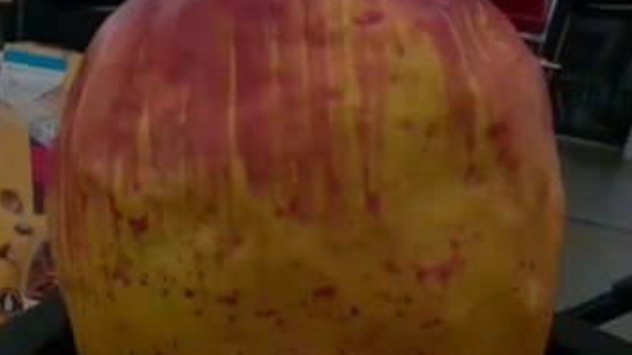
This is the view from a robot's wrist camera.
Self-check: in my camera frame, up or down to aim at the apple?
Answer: Up.
